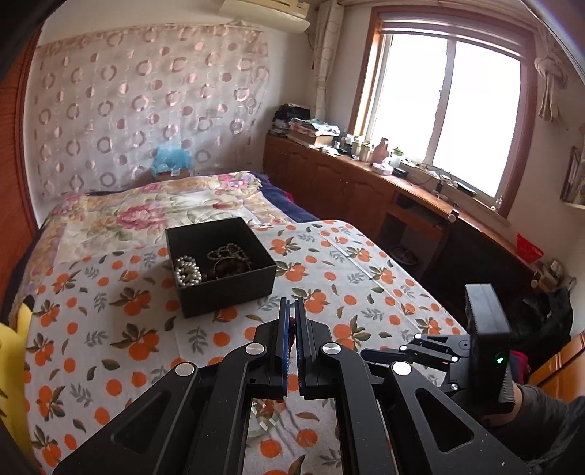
Verify: the wooden cabinet @ (347, 183) has smaller depth from the camera than the black open box @ (219, 267).
Answer:
Nope.
What is the range offset of pixel (364, 221) behind the floral quilt @ (154, 212)? I need it in inches. Round it. Leave out the unit.
Answer:
21
What's the depth to the bed @ (110, 329)? I need it in inches. Round it. Leave out the unit.
Answer:
8
So how far away from us is pixel (129, 194) in this picture? I need it in inches. Round it. Leave out the unit.
Answer:
41
How far back is pixel (395, 222) relative to pixel (280, 351), as seen by the camera? I need it in inches. Round it. Leave out the unit.
Answer:
54
Please determine how far apart the black open box @ (219, 267) and the floral quilt @ (154, 212) are. I need it in inches. Round it. Leave out the unit.
Answer:
35
Estimate the camera's range to pixel (392, 74). I need it in inches. Round it. Leave out the unit.
Answer:
55
How far is pixel (279, 370) from where the picture was taken? I need it in inches. Round it. Leave out the unit.
Answer:
3
